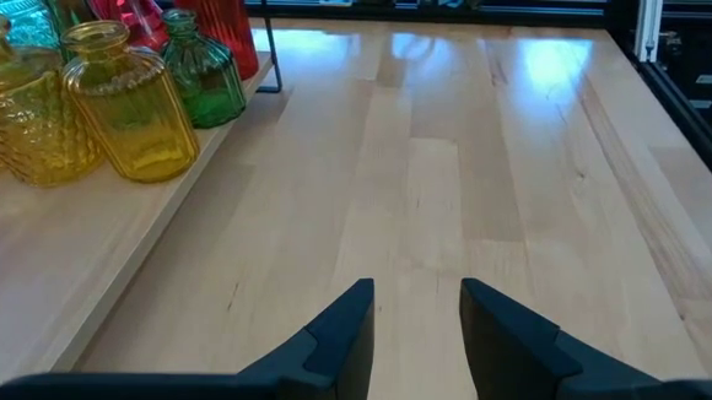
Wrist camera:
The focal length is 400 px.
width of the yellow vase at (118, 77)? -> roughly 58 millimeters
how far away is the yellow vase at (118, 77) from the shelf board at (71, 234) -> roughly 105 millimeters
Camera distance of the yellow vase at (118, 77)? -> roughly 241 millimeters
